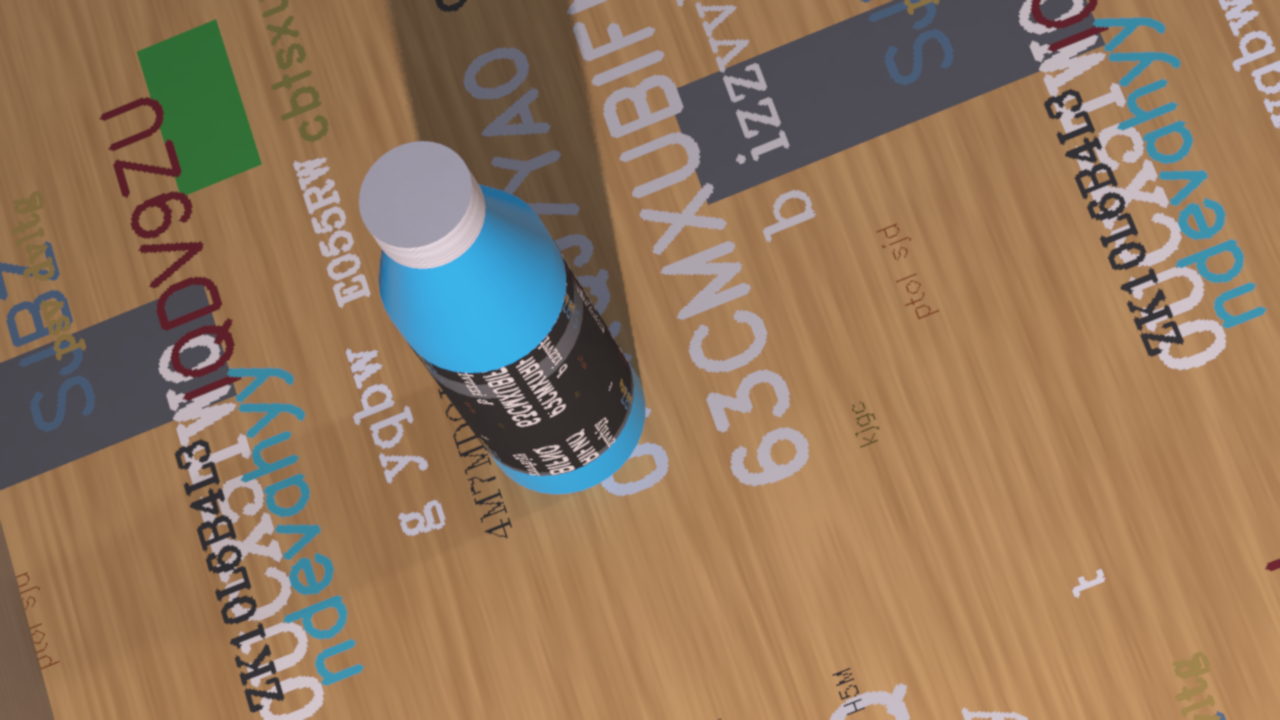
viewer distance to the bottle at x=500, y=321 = 111.0 cm.
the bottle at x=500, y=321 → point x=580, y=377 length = 5.4 cm.
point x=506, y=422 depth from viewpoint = 116.1 cm.
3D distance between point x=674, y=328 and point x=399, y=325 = 12.6 cm.
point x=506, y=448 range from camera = 118.2 cm.
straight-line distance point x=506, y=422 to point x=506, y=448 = 2.2 cm.
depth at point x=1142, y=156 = 120.9 cm.
